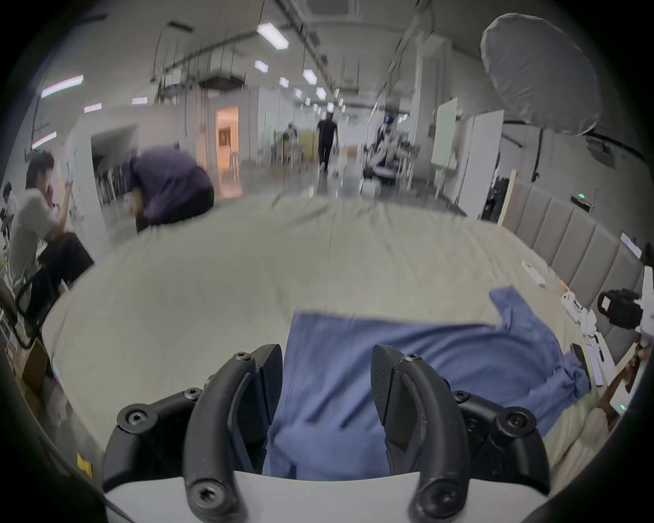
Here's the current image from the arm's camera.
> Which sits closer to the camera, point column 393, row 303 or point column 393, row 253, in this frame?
Point column 393, row 303 is closer to the camera.
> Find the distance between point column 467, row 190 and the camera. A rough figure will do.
I'd say 2560 millimetres.
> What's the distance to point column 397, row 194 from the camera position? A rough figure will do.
Estimated at 3238 millimetres.
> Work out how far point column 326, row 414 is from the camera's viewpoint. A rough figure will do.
It's roughly 200 millimetres from the lens.
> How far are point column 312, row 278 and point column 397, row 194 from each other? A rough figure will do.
3344 millimetres or so.
